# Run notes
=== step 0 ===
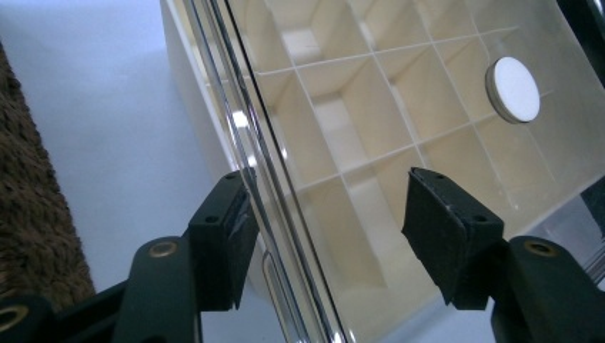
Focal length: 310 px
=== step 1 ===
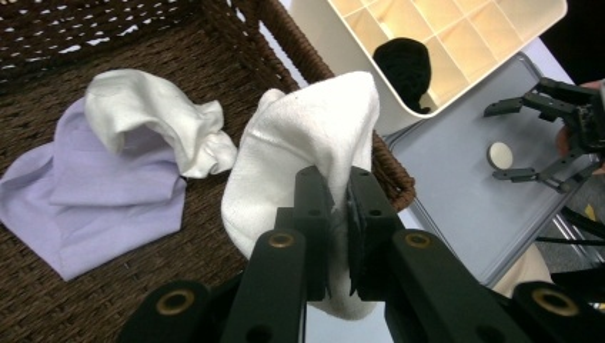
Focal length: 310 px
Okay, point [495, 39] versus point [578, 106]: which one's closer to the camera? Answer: Pretty sure it's point [578, 106].
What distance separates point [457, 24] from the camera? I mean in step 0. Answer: I'd say 25.8 cm.
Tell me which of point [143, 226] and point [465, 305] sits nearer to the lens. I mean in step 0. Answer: The closer one is point [465, 305].
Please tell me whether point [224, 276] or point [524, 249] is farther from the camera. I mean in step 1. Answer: Point [524, 249], by depth.
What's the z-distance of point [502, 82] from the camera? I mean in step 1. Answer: About 41.9 cm from the camera.
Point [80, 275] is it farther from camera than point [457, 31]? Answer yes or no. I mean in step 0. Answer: No
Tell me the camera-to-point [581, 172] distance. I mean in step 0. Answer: It's 22.2 cm away.
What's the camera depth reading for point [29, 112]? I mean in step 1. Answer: 25.5 cm from the camera.
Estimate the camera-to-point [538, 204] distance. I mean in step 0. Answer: Looks like 19.2 cm.
